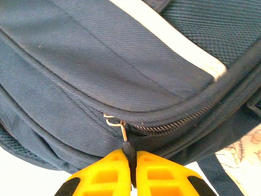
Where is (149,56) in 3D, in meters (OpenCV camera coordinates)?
(0.009, -0.021, 0.082)

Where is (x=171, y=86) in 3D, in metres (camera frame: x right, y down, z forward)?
(0.020, -0.006, 0.080)

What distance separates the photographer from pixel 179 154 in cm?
11.7

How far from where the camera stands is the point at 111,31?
0.084m

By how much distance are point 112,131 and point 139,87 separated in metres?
0.030

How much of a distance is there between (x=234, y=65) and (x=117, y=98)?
0.194ft

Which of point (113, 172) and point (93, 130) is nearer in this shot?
point (113, 172)

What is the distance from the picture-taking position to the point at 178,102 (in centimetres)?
7.8

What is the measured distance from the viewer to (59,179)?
8.29 inches

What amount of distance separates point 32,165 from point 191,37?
252 millimetres

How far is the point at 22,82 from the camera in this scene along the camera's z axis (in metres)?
0.099

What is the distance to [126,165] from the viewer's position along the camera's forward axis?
72mm

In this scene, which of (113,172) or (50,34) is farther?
(50,34)

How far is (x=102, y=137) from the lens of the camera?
0.300 feet

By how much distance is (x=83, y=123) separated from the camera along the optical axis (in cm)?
9.3

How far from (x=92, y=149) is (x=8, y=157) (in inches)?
8.29

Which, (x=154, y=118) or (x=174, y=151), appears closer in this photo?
(x=154, y=118)

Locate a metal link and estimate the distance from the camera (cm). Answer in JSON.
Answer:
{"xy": [123, 129], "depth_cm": 8.5}
